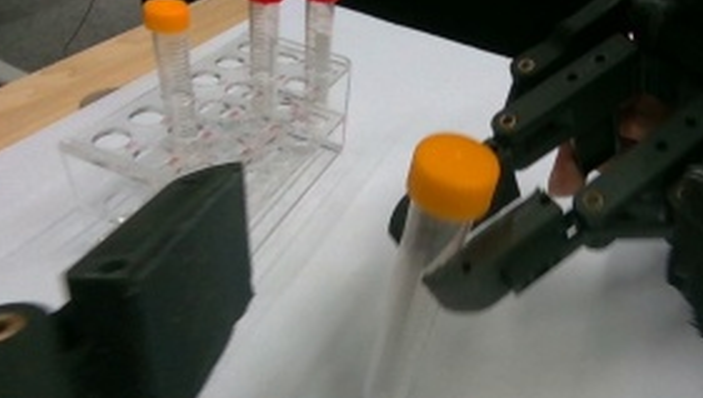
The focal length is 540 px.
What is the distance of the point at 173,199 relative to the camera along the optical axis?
0.093 m

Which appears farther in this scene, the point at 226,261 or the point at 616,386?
the point at 616,386

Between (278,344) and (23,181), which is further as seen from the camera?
(23,181)

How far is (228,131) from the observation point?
0.288 meters

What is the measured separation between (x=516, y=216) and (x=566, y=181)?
79 millimetres

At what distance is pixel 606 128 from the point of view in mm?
184

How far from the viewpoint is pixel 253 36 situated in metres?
0.317

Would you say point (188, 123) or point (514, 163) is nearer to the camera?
point (514, 163)

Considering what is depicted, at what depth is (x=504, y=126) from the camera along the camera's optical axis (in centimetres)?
16.2

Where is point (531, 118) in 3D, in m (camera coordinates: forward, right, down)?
(0.160, 0.055, -0.024)

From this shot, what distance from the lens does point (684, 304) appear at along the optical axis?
0.306 metres

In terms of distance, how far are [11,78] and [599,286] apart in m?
1.641

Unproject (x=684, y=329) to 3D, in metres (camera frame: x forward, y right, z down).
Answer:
(0.293, 0.189, 0.075)

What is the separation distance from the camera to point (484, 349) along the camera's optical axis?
0.915 ft

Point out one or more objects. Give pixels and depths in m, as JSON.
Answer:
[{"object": "tube", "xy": [419, 276], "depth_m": 0.150}]

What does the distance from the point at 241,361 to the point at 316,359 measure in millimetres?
35

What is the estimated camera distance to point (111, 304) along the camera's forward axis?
0.241ft

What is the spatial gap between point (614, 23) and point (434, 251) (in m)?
0.099
